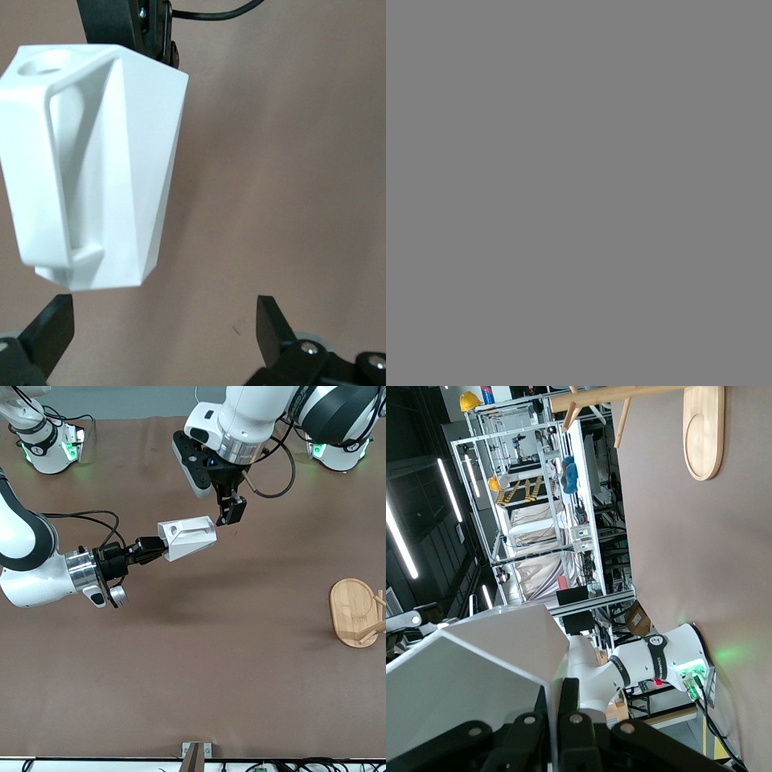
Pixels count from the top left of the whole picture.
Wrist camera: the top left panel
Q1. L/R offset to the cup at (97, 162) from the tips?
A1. About 0.040 m to the left.

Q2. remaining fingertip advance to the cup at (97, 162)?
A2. Roughly 0.025 m.

